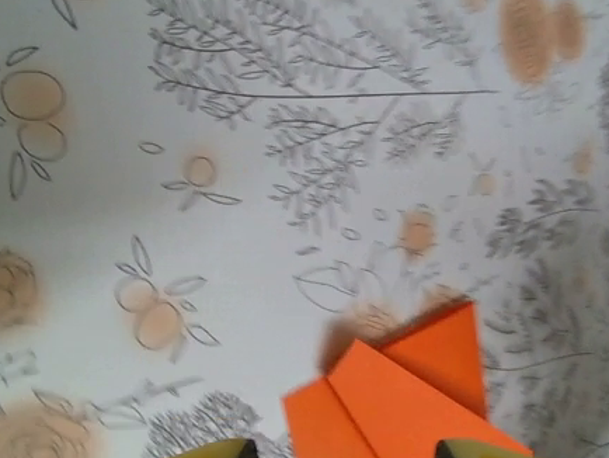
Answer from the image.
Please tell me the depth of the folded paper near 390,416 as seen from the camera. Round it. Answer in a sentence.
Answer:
The distance from the camera to the folded paper near 390,416 is 7 inches.
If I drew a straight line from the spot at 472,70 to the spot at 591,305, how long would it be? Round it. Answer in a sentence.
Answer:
A straight line from the spot at 472,70 to the spot at 591,305 would be 6 inches long.
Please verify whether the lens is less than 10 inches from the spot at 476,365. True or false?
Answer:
true
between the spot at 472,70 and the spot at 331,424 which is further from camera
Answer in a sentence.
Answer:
Measured from the camera, the farther of the spot at 472,70 and the spot at 331,424 is the spot at 472,70.
